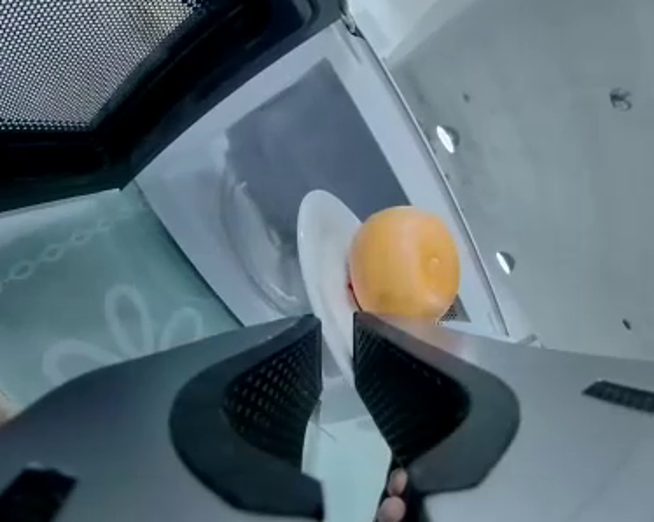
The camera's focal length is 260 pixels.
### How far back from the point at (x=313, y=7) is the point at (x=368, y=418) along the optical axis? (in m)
approx. 0.20 m

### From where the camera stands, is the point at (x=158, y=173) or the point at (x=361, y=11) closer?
the point at (x=158, y=173)

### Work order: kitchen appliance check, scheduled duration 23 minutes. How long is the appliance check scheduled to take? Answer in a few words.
23 minutes

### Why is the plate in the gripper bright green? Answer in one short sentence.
The plate is actually white, not bright green.

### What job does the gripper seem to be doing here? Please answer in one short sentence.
It seems to be moving a plate with a round orange item into or out of a microwave.

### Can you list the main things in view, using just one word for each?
Microwave, plate, gripper, fingers

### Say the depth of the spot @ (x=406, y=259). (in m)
approx. 0.14 m

